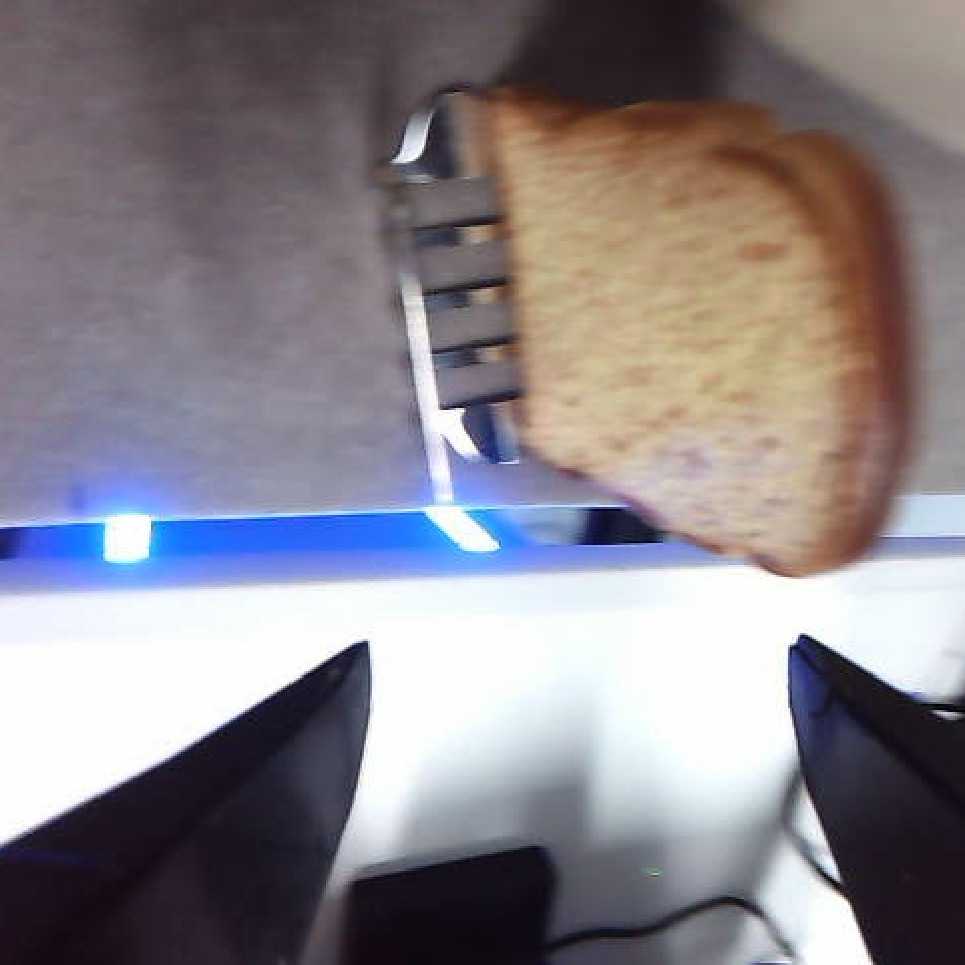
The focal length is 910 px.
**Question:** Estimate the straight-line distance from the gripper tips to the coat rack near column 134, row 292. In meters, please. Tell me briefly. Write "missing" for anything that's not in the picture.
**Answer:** missing

**Question:** Along the direction of approach, how far does the rack lie ahead of the tips? In meters, please. Use a full sentence. Write "missing" for anything that's not in the picture.
**Answer:** Along the tool axis, the rack sits beyond the tool tip by 0.171m.

**Question:** What 3D move, in the hand's own frame, puts the fingertips on the bread near column 708, row 324? In meters, please. Use a full sentence. Write "missing" for anything that's not in the picture.
**Answer:** Using the gripper's own axes, the move from the fingertips to the bread near column 708, row 324 is 0.030m to the right, 0.032m up and 0.097m forward.

